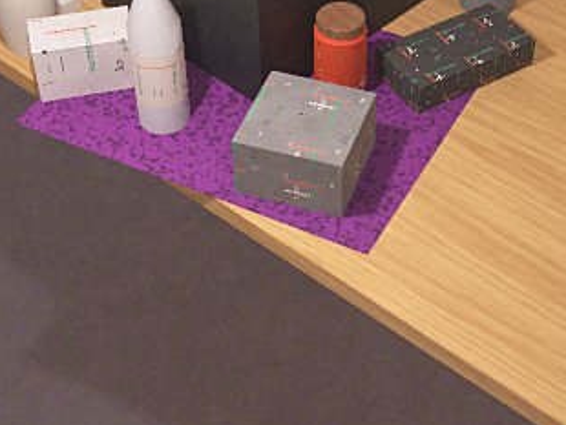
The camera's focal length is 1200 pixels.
Q: What distance separates the box at 81,53 from the camera?
A: The depth is 142cm.
Q: Which sits closer to the camera, the spot at pixel 212,20 or the spot at pixel 218,329, in this frame?
A: It looks like the spot at pixel 212,20 is nearer.
Q: Is the spot at pixel 50,57 less than 60cm away from where the picture was taken? Answer yes or no.
A: no
